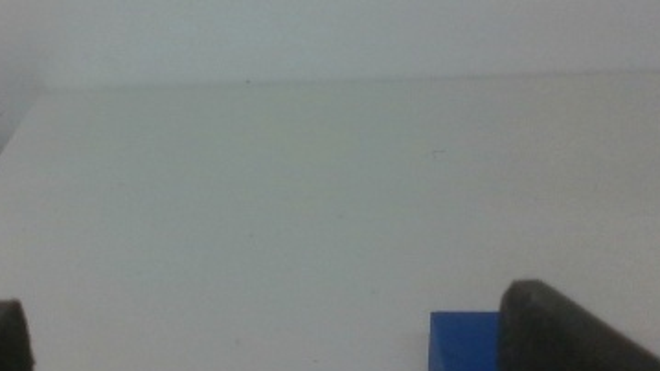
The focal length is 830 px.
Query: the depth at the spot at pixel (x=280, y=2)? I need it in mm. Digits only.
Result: 607
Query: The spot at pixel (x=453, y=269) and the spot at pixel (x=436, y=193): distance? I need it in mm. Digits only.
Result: 74
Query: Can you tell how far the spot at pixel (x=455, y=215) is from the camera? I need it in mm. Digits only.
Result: 472
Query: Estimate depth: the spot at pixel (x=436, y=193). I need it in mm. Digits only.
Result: 493
